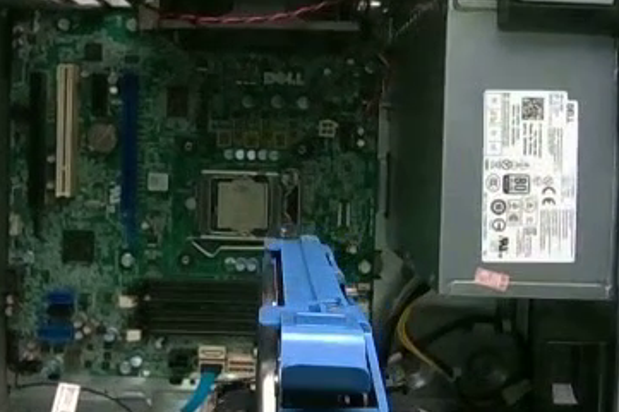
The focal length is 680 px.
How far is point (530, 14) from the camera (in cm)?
30.0
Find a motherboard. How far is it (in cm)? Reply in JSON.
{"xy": [168, 148], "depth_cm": 44.7}
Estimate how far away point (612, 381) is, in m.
0.301
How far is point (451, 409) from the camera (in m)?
0.439
